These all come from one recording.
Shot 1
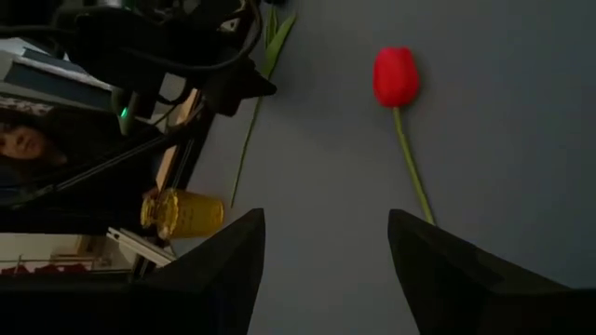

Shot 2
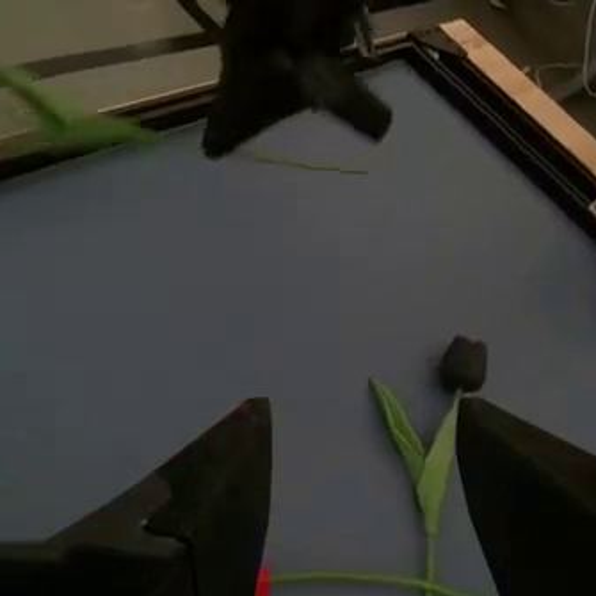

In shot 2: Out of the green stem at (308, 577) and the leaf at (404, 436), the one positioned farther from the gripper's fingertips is the leaf.
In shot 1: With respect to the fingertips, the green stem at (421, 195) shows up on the right side of the frame.
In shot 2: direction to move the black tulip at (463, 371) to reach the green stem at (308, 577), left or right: left
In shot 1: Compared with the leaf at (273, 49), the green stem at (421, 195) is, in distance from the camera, closer.
